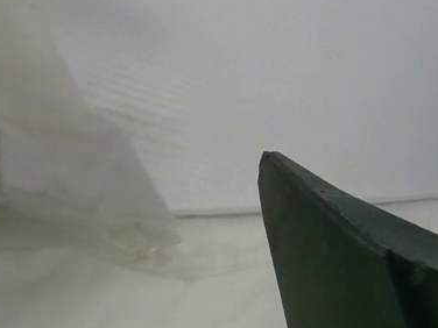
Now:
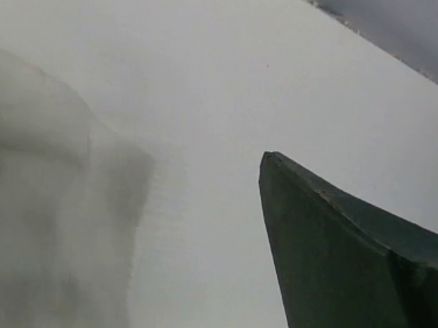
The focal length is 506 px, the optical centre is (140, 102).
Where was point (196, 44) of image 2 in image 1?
out of view
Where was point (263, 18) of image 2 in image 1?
out of view
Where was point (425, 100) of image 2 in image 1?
out of view
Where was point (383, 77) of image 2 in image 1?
out of view
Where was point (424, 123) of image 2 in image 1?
out of view
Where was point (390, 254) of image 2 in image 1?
on the gripper
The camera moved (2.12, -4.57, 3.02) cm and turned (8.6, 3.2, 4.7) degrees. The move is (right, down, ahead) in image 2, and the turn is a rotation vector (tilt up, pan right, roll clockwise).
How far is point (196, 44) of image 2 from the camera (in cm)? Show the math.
Same point in image 1: out of view, so can't triangulate
Estimated depth ≈ 22.0 cm
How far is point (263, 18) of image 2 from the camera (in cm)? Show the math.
Same point in image 1: out of view, so can't triangulate
Estimated depth ≈ 25.0 cm
